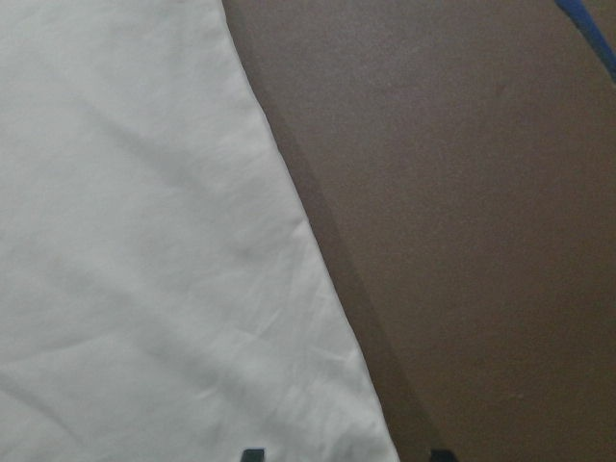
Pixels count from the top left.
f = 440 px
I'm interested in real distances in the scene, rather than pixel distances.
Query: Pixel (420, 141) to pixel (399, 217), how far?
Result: ~3.5 centimeters
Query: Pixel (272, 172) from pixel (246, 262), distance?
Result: ~4.1 centimeters
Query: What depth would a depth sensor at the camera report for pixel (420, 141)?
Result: ~19.4 centimeters
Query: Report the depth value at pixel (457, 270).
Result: ~17.8 centimeters
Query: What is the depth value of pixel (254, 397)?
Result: ~17.5 centimeters
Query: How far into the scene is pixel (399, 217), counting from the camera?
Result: ~18.7 centimeters
